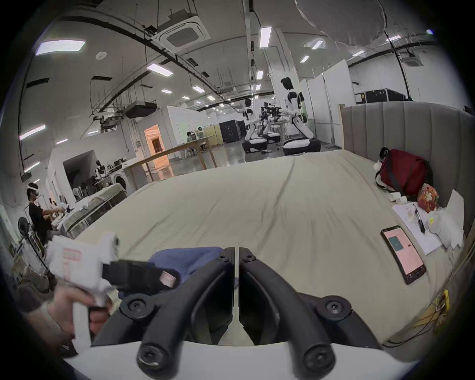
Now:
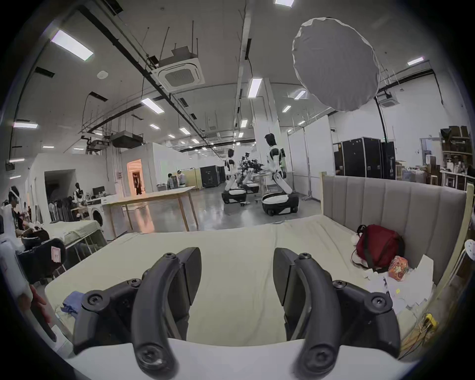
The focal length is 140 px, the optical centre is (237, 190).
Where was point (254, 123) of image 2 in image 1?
[271, 74]
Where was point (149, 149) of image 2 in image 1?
[164, 112]
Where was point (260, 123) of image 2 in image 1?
[277, 74]
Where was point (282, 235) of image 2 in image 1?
[300, 164]
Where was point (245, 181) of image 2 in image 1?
[265, 131]
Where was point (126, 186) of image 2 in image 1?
[146, 152]
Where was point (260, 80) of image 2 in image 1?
[269, 29]
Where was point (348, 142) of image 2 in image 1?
[371, 92]
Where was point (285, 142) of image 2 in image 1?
[304, 90]
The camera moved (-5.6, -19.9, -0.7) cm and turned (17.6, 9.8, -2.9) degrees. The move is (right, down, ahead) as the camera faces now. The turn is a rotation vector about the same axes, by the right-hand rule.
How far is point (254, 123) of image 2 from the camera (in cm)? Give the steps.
In image 1: (271, 74)
Lens distortion: too large to triangulate
Depth ≈ 580.9 cm
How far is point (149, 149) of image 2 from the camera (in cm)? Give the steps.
In image 1: (164, 112)
Lens distortion: too large to triangulate
Depth ≈ 616.1 cm
